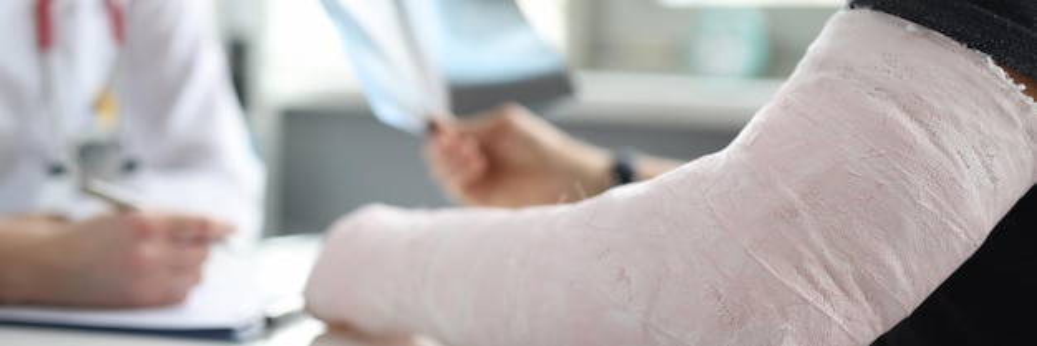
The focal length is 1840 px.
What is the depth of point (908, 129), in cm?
97.8
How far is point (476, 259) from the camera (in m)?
1.093
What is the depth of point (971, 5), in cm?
98.7
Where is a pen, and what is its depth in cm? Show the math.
Location: (125, 201)
Edge pixels: (81, 181), (232, 250)
Size in pixels = sqrt((232 - 81)**2 + (250 - 181)**2) = 166 px
Physical size ~ 12.5 cm
Distance = focal length * physical size / size in pixels = 1840 * 12.5 / 166 = 138.6 cm
